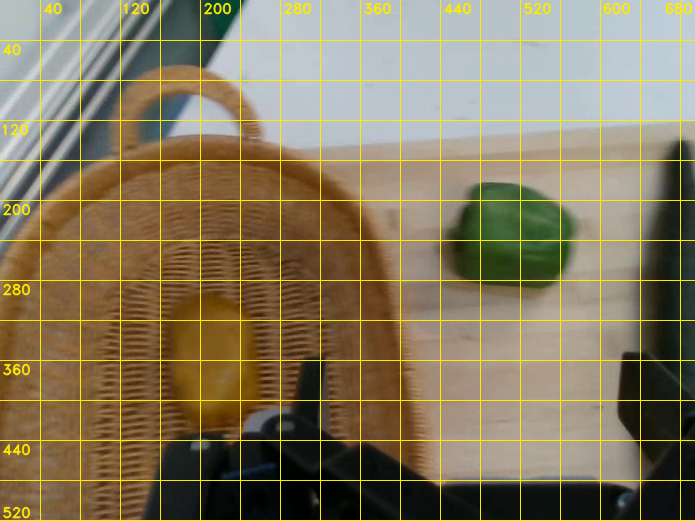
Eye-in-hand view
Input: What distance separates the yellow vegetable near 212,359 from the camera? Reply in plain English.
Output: The camera is 416 millimeters from the yellow vegetable near 212,359.
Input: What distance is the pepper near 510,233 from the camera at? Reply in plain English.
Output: 459 millimeters or so.
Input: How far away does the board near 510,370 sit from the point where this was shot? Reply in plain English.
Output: Close to 476 millimeters.
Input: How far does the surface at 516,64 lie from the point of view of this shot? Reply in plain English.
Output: Around 641 millimeters.
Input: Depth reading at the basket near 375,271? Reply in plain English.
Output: The depth is 446 millimeters.
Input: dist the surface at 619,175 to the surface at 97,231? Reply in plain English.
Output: Approximately 421 millimeters.
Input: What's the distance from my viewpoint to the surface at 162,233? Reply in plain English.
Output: 513 millimeters.
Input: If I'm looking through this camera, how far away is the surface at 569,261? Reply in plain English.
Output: It's 466 millimeters away.
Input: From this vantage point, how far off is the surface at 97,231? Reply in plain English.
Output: 487 millimeters.
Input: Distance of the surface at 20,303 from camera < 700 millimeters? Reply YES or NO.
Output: YES
